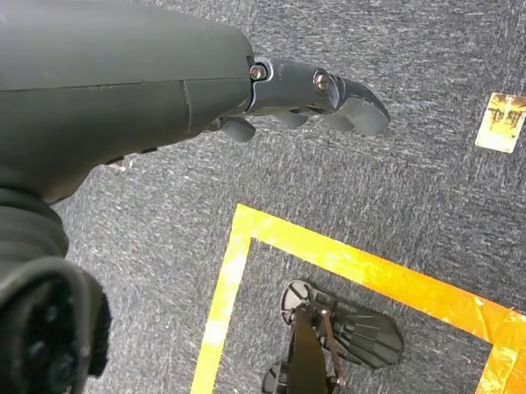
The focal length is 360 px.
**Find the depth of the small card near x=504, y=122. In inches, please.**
20.0 inches.

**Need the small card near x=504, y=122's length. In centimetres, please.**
8.2 centimetres.

